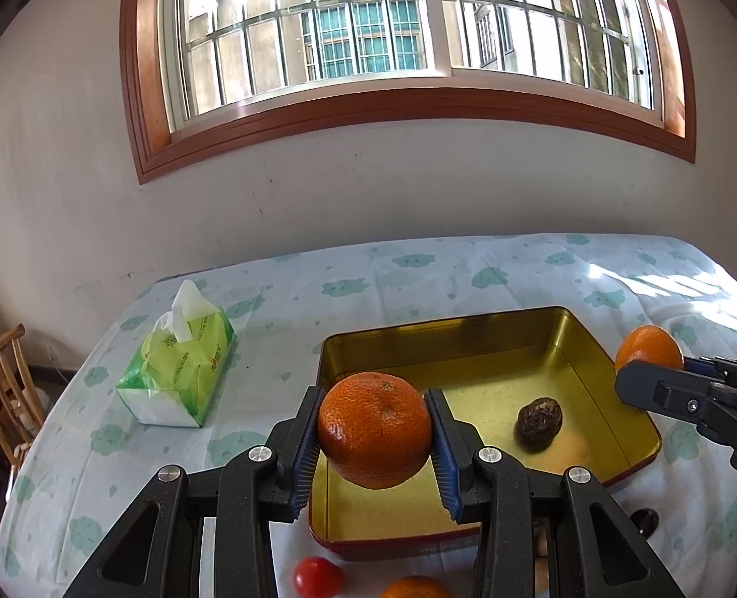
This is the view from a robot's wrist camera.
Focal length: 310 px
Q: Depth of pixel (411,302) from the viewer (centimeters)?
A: approximately 38.7 centimeters
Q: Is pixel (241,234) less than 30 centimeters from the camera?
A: no
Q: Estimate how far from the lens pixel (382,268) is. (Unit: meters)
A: approximately 0.472 meters
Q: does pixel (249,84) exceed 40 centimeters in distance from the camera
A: yes
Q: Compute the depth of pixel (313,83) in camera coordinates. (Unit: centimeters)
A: approximately 59.9 centimeters
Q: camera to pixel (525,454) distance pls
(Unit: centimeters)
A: approximately 19.2 centimeters
